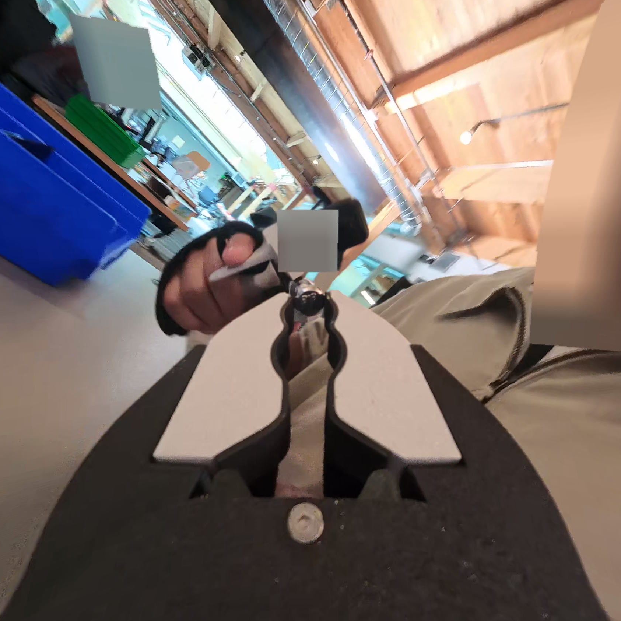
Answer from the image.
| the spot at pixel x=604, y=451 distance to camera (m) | 0.173 |
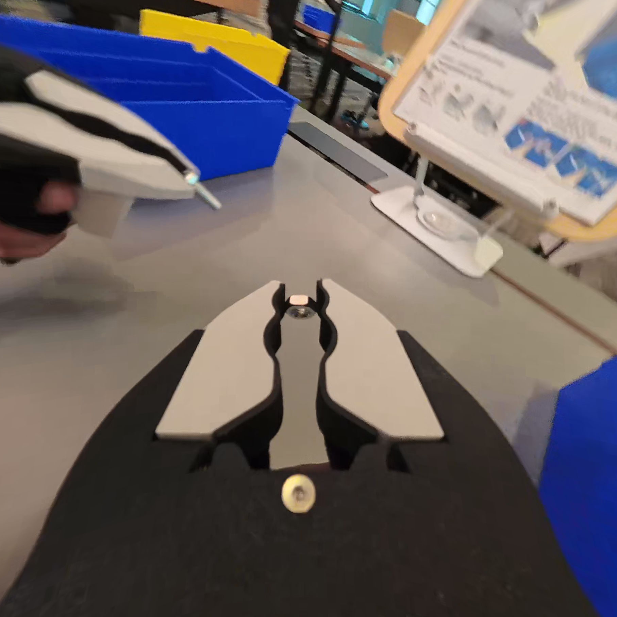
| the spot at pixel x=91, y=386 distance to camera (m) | 0.190 |
